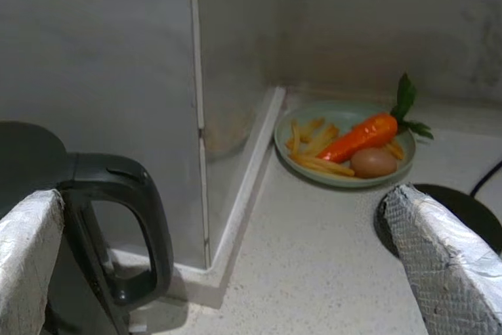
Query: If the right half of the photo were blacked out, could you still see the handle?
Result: yes
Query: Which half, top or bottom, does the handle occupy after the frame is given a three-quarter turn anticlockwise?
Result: top
